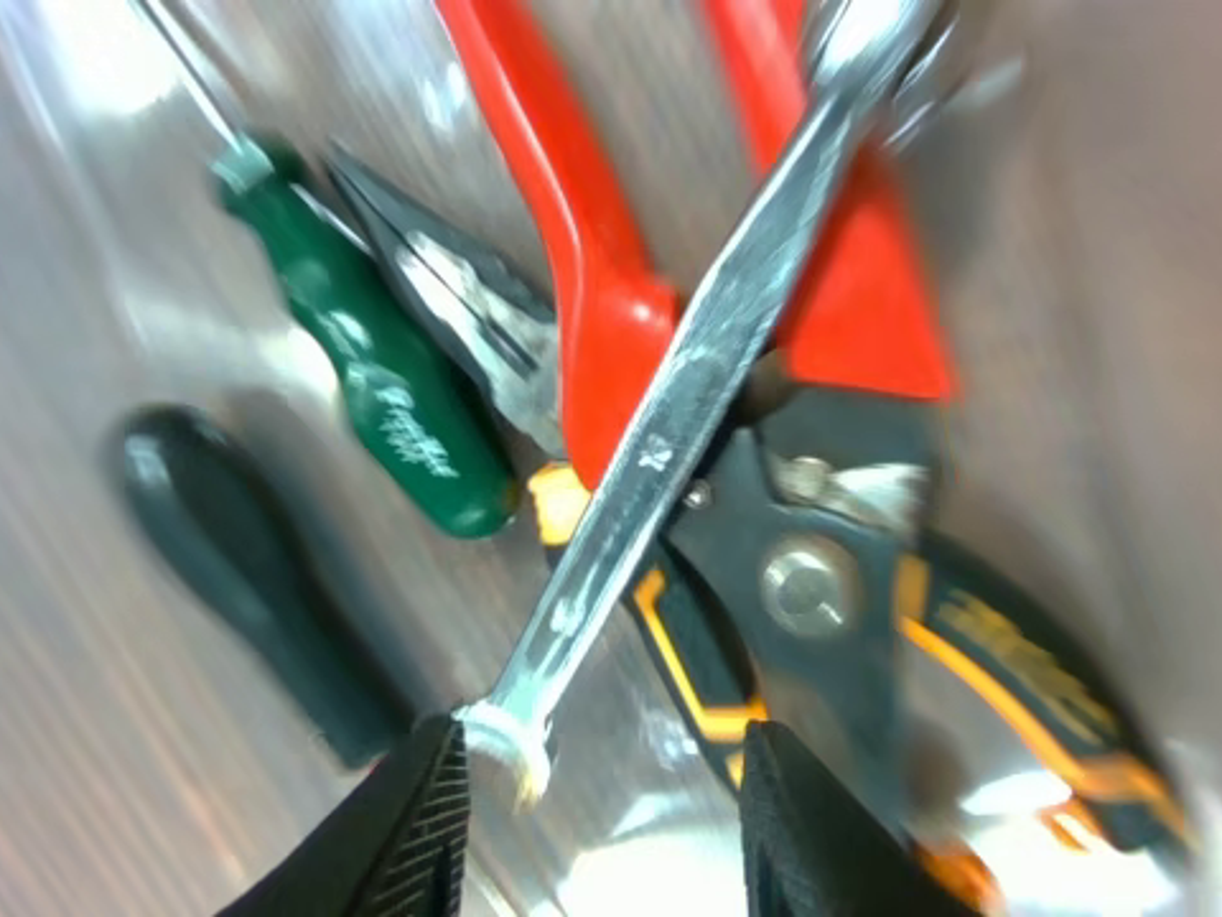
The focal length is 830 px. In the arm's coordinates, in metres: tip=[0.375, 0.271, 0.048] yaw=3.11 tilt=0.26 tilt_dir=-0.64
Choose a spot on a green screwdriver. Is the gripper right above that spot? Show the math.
Green screwdriver: pixel (418, 421)
Going straight down, the gripper lands at: (643, 651)
Error right in the picture ≈ -0.037 m
Error up in the picture ≈ 0.030 m
Picture right, in the arm's axes = (cos(yaw), sin(yaw)) = (cos(3.11), sin(3.11)) = (-1.000, 0.032)
Picture up, in the arm's axes = (-sin(yaw), cos(yaw)) = (-0.032, -1.000)
Move = error right × picture right + error up × picture up = -0.037 × (-1.000, 0.032) + 0.030 × (-0.032, -1.000) = (0.036, -0.031) m
Goal = tip + move = (0.375, 0.271) + (0.036, -0.031) = (0.411, 0.240) m
Length of the move = √(0.036² + (-0.031)²) = 0.048 m
Lined up (within 0.02 m)? 0.048 ≥ 0.02, so no
